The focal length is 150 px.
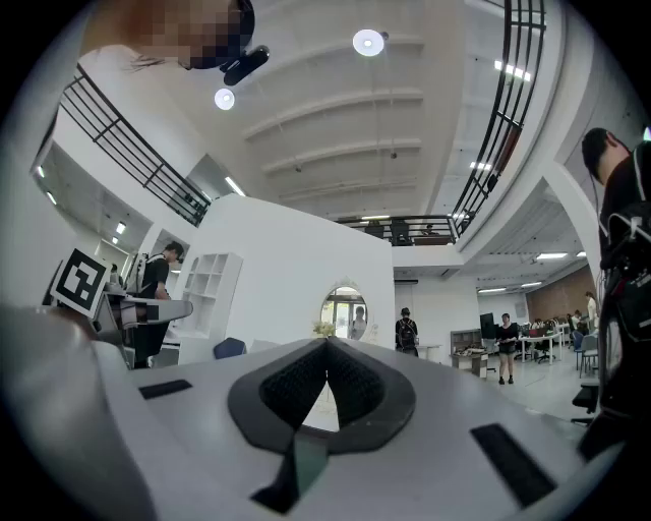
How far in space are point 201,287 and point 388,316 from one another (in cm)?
240.4

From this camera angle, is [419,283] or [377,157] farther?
[377,157]

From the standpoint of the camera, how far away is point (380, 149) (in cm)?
386.6

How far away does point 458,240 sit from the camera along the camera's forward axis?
2594 millimetres

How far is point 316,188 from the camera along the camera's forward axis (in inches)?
216.05

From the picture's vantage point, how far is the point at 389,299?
1.350m

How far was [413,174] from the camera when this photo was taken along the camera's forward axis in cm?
442.2

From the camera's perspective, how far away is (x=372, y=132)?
3639mm

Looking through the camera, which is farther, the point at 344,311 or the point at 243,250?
the point at 243,250

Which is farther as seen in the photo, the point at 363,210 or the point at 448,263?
the point at 363,210

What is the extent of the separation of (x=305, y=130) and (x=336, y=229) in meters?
4.119

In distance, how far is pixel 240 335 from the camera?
5.192ft

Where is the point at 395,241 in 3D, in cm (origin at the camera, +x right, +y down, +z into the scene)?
(155.3, -45.7, 330.4)

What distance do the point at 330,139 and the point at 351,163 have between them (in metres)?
1.010

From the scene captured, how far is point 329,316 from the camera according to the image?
1.449m

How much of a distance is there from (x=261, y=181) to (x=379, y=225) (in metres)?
4.602

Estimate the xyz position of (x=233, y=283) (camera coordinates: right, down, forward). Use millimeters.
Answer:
(-1255, 291, 1869)
